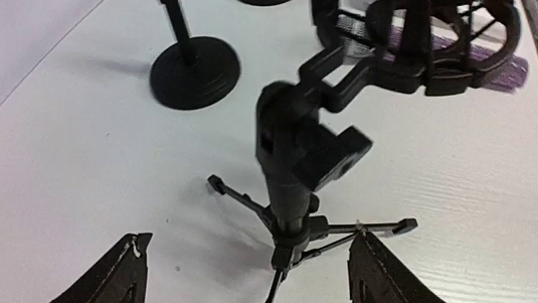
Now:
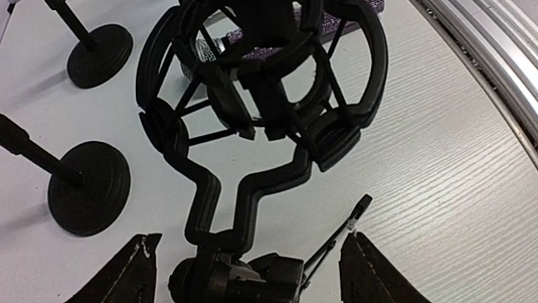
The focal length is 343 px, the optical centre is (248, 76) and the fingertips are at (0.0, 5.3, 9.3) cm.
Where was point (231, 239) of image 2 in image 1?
[331, 89]
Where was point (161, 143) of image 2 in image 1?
[317, 10]
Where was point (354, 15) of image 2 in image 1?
[504, 17]
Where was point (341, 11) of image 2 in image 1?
[497, 10]
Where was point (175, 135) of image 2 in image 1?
[331, 9]
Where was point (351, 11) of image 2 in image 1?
[504, 13]
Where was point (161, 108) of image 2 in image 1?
out of view
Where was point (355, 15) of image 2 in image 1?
[505, 17]
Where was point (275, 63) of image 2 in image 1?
out of view
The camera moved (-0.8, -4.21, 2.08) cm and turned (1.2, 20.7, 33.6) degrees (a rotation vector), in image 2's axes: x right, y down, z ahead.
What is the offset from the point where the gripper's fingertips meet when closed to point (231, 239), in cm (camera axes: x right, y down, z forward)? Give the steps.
In image 1: (331, 89)
Lens distortion: too large to triangulate
Estimated depth ≈ 9.4 cm
Right of the camera ≈ -0.5 cm
Down from the camera ≈ 4.8 cm
Offset = (right, down, depth) − fingertips = (-0.5, 4.8, 9.4) − (0.0, 5.3, 9.3) = (-0.5, -0.5, 0.1) cm
Between the fingers? yes
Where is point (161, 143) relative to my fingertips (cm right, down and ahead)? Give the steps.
In image 1: (317, 10)
Lens distortion: small
Without the rotation = (317, 10) rotated by (-1.2, -20.7, -33.6) degrees = (152, 25)
Shift in y = 25 − 143 = -118 px
Pixels from centre = 25 − 76 = -51 px
Depth = (focal length × move down − pixels from centre × move ahead) / shift = (343 × (-4.21) − (-51) × 2.08) / (-118) = (-1444.03 − (-106.08)) / (-118) = -1337.95 / (-118) = 11.3 cm
Right of the camera ≈ -3.0 cm
Down from the camera ≈ 2.3 cm
Offset = (right, down, depth) − fingertips = (-3.0, 2.3, 11.3) − (0.0, 5.3, 9.3) = (-3.0, -3.0, 2.0) cm
Between the fingers? no
